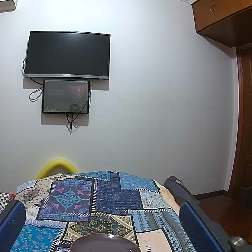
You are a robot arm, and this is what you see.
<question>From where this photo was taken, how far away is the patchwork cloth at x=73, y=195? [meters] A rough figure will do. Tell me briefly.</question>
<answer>About 0.7 metres.</answer>
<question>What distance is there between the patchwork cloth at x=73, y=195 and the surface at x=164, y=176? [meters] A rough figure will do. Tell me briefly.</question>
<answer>About 1.4 metres.</answer>
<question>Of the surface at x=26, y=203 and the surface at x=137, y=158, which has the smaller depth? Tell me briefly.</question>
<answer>The surface at x=26, y=203.</answer>
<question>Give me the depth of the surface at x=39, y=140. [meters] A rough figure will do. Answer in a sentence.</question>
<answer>The surface at x=39, y=140 sits about 1.5 metres away.</answer>
